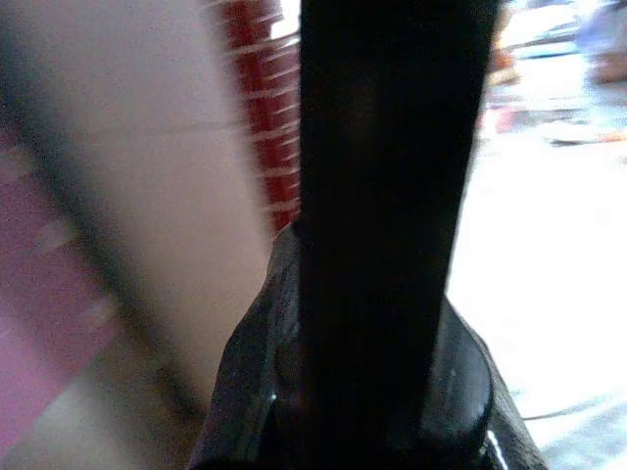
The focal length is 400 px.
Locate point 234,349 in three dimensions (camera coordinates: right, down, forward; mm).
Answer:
(-13, 19, 65)

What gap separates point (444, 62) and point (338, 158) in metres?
0.019

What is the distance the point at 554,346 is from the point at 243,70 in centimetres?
97.5

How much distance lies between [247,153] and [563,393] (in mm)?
875

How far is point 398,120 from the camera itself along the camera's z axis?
54 mm

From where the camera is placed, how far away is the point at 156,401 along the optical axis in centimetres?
79.1

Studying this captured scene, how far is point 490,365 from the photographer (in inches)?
2.60

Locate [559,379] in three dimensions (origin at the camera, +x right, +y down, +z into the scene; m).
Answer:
(0.561, 0.334, 0.918)

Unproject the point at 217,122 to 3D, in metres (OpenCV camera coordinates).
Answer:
(-0.123, -0.140, 0.502)

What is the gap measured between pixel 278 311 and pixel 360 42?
0.139 ft

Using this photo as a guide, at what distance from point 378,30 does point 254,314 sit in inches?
1.85

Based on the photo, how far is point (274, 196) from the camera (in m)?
0.534

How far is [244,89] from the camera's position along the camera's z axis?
1.538 ft

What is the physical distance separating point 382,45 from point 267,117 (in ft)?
1.476

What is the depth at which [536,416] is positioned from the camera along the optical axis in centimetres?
86.2

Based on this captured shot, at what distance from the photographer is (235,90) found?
0.472 m

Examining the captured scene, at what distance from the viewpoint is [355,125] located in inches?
2.18

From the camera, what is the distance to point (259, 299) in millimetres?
71
